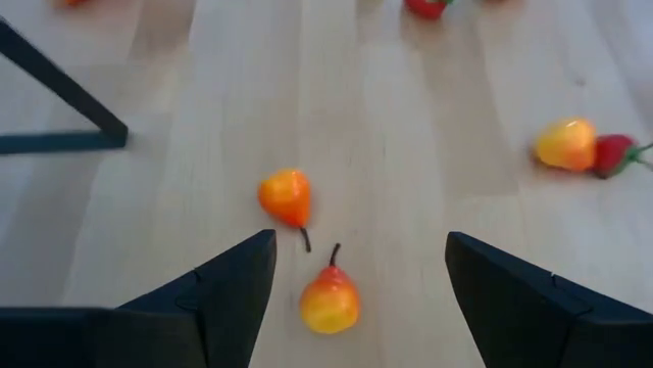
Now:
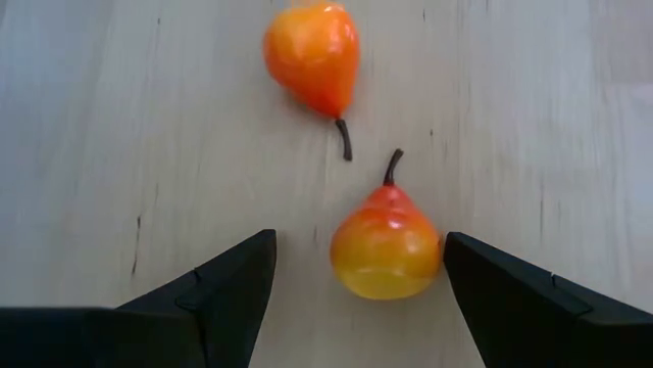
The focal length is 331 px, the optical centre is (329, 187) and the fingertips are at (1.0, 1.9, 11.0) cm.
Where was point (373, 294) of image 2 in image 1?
[324, 330]
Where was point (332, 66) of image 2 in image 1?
[296, 202]
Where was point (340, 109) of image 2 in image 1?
[302, 223]
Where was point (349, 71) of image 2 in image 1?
[306, 203]
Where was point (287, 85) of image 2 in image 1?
[271, 211]
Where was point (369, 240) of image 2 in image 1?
[321, 298]
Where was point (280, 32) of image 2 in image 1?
[267, 186]
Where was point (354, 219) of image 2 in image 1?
[312, 285]
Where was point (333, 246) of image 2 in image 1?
[300, 302]
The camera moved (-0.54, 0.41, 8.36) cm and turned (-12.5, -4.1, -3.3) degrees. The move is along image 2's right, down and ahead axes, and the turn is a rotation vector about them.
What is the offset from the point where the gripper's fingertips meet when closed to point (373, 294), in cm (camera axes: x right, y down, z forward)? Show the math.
Match in image 1: (324, 330)
Lens distortion: small
With the camera's turn undone = (324, 330) rotated by (12.5, 4.1, 3.3) degrees = (342, 251)
Shift in y = 251 - 294 = -43 px
Pixels from centre = 251 - 187 = 64 px
Depth = (focal length * move down - pixels from centre * move ahead) / shift = (331 * 0.41 - 64 * 8.36) / (-43) = (135.71 - 535.04) / (-43) = -399.33 / (-43) = 9.3 cm
Right of the camera = (x - centre x) * depth / focal length = (373 - 329) * 9.3 / 331 = 1.2 cm
Down from the camera = (y - centre y) * depth / focal length = (294 - 187) * 9.3 / 331 = 3.0 cm
Offset = (right, down, depth) - fingertips = (1.2, 3.0, 9.3) - (1.0, 1.9, 11.0) = (0.2, 1.1, -1.7) cm
Between the fingers? yes
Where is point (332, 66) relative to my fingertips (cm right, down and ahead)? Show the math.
Match in image 1: (296, 202)
Lens distortion: small
With the camera's turn undone = (296, 202) rotated by (12.5, 4.1, 3.3) degrees = (321, 128)
Shift in y = 128 - 66 = 62 px
Pixels from centre = 128 - 187 = -59 px
Depth = (focal length * move down - pixels from centre * move ahead) / shift = (331 * 0.41 - (-59) * 8.36) / 62 = (135.71 - (-493.24)) / 62 = 628.95 / 62 = 10.1 cm
Right of the camera = (x - centre x) * depth / focal length = (332 - 329) * 10.1 / 331 = 0.1 cm
Down from the camera = (y - centre y) * depth / focal length = (66 - 187) * 10.1 / 331 = -3.7 cm
Offset = (right, down, depth) - fingertips = (0.1, -3.7, 10.1) - (1.0, 1.9, 11.0) = (-0.9, -5.6, -0.9) cm
Between the fingers? no
